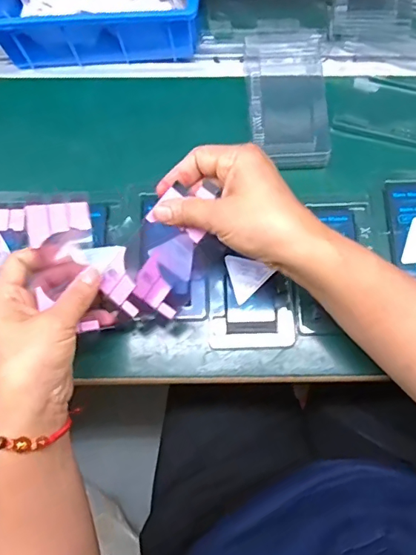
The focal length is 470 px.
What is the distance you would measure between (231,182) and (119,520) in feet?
3.057

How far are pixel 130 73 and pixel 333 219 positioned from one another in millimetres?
257

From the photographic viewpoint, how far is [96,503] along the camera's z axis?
1.011m

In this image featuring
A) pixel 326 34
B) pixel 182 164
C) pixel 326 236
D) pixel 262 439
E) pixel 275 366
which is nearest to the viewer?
pixel 326 236

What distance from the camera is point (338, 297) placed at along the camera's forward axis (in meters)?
0.324

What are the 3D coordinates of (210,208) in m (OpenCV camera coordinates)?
(0.002, -0.048, 0.331)

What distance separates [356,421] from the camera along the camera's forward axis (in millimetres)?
516

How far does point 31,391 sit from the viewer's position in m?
0.319

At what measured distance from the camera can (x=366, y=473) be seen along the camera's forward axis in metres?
0.386

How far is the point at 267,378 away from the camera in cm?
40.1

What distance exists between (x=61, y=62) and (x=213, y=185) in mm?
235

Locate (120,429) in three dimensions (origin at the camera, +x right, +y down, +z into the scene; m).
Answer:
(-0.202, 0.354, 1.121)

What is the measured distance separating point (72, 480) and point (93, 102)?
0.347 meters

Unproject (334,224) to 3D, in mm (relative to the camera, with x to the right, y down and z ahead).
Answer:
(116, -48, 422)

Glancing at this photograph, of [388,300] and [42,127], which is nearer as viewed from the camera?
[388,300]

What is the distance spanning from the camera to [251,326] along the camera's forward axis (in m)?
0.409

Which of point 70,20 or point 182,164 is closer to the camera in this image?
point 182,164

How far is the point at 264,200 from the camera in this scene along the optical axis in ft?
1.045

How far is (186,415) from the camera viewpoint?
0.600 meters

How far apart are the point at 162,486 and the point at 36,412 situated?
0.304 m

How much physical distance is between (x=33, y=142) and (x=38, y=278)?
171mm

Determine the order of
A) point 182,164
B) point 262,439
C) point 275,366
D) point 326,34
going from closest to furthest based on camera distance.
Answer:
point 182,164 → point 275,366 → point 326,34 → point 262,439

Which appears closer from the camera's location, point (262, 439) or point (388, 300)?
point (388, 300)
